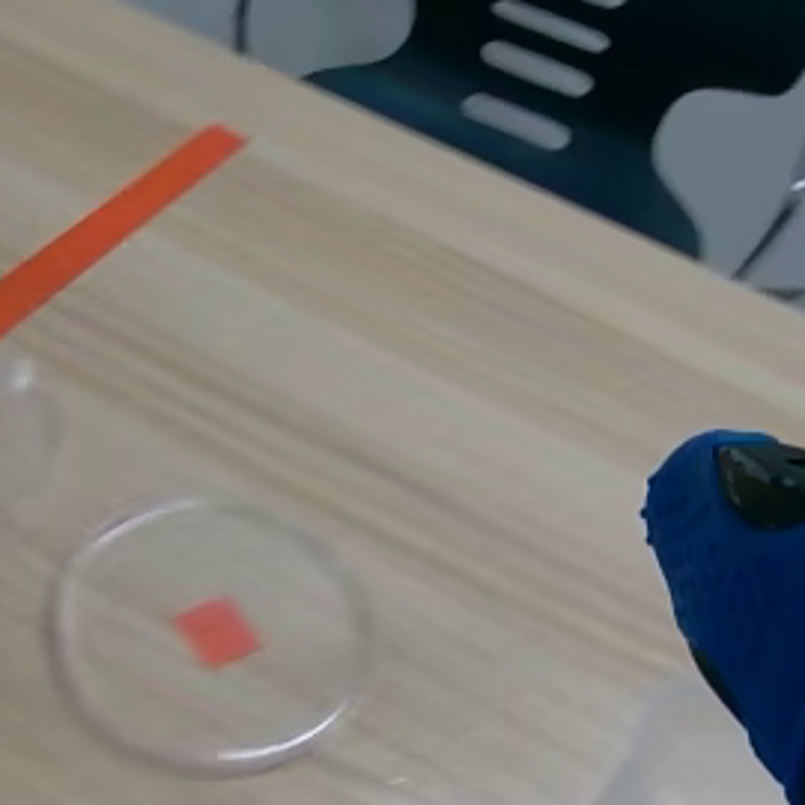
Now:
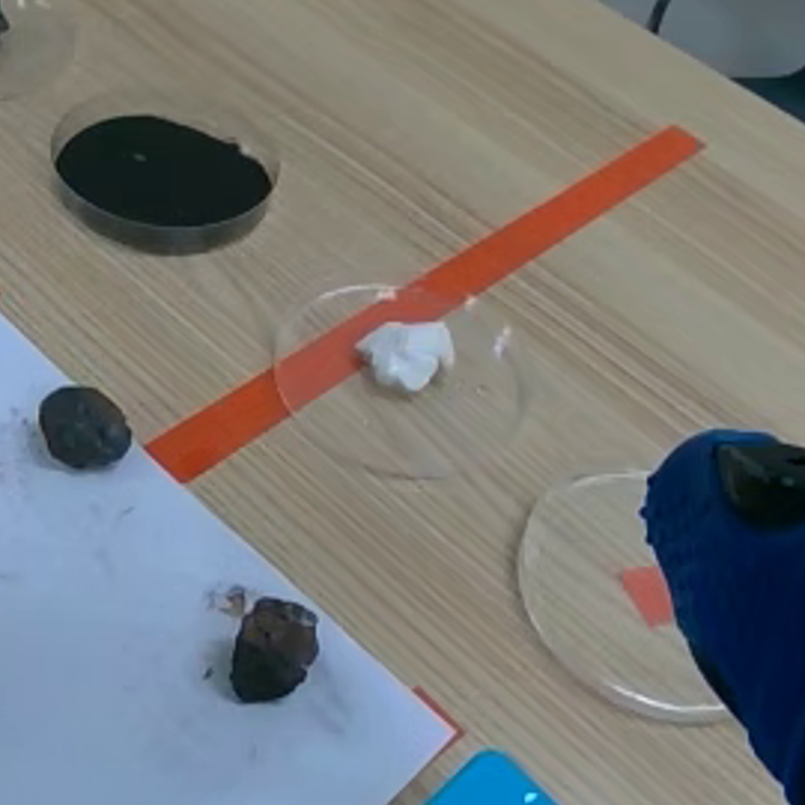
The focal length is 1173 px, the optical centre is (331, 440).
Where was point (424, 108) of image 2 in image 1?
out of view
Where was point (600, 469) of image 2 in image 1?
[146, 507]
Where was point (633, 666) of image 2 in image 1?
[195, 719]
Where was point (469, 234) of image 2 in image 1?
out of view
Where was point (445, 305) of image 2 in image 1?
out of view
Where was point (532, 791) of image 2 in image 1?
out of view
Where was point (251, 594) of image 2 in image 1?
out of view
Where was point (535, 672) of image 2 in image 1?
[83, 753]
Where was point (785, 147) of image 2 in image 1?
[331, 132]
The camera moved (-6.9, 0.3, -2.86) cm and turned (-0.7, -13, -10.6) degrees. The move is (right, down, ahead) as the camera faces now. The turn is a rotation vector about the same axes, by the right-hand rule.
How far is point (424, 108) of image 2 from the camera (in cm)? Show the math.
In image 1: out of view, so can't triangulate
Estimated depth ≈ 52.4 cm
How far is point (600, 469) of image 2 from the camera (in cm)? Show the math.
In image 1: (146, 507)
Lens distortion: small
Without the rotation = (146, 507) rotated by (0.7, 13, 10.6) degrees = (405, 482)
Shift in x = 405 - 600 = -195 px
Pixels from centre = 405 - 331 = 74 px
Depth = (focal length × move right - pixels from centre × move ahead) / shift = (1173 × (-6.9) - 74 × (-2.86)) / (-195) = (-8093.7 - (-211.64)) / (-195) = -7882.06 / (-195) = 40.4 cm
